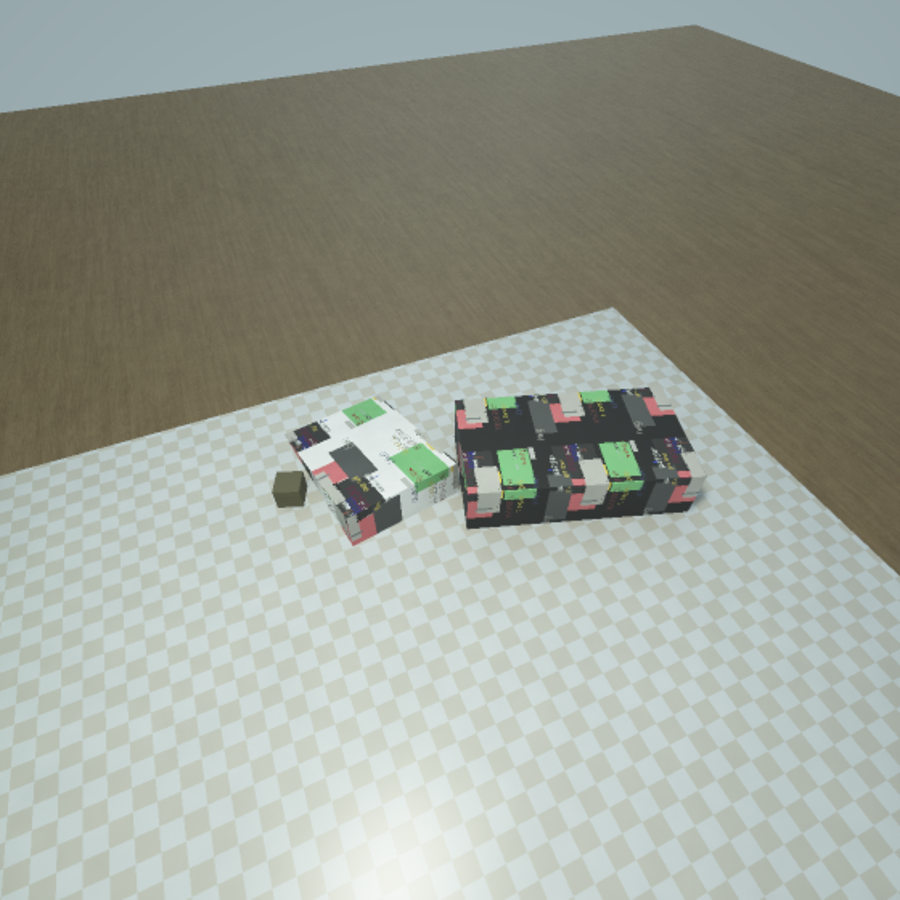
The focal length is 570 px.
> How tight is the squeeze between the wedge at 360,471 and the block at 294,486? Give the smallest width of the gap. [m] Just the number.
0.009
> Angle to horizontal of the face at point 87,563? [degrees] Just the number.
0
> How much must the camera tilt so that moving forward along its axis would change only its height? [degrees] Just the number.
41
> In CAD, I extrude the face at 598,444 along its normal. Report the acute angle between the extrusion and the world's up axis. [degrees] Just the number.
0
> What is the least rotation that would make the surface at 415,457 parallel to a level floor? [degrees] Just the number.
15
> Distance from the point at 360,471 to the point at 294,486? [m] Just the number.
0.077
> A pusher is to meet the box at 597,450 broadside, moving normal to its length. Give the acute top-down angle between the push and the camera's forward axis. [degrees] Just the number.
5
